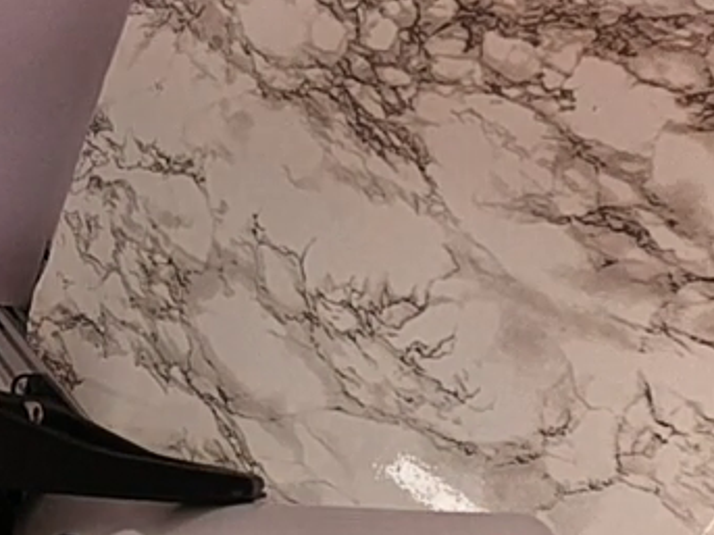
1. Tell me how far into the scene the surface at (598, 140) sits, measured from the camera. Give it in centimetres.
34.0 centimetres
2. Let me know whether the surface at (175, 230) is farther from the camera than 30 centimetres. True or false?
True
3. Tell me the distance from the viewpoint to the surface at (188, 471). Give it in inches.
5.4 inches
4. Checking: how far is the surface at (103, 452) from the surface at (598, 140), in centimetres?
28.5 centimetres
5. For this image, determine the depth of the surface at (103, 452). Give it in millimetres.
135 millimetres
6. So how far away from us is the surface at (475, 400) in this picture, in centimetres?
36.6 centimetres
